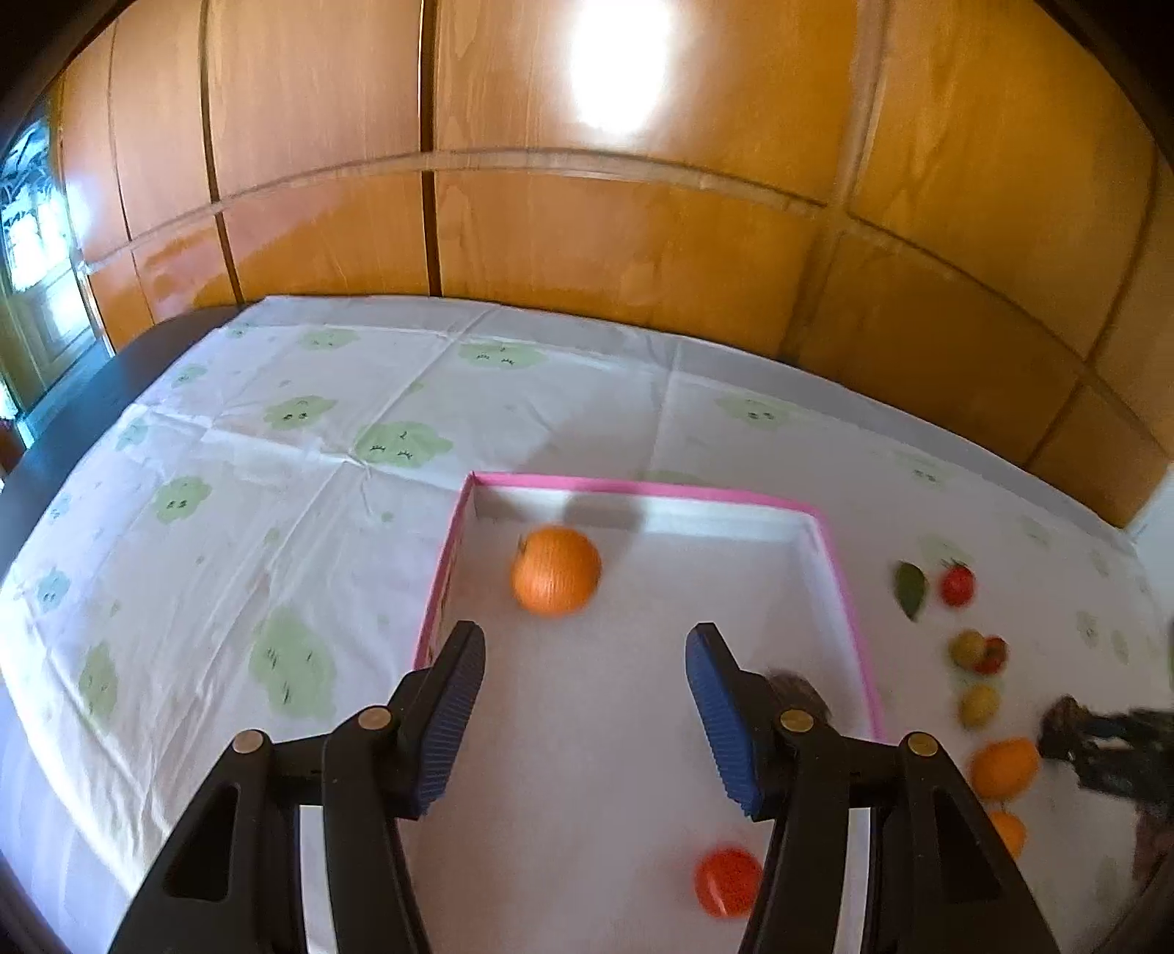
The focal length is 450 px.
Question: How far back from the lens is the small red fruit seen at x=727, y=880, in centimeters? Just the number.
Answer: 11.2

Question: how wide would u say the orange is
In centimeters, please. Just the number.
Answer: 4.0

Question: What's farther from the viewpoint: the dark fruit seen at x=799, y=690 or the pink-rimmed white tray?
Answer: pink-rimmed white tray

